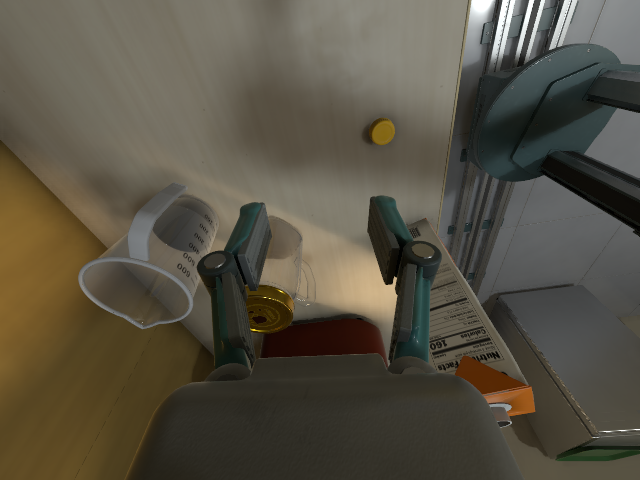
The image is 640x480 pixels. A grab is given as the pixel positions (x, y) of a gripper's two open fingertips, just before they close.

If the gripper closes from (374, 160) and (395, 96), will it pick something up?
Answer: Yes

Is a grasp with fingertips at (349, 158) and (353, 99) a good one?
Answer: No

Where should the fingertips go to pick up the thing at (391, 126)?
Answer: [[362, 145], [400, 113]]

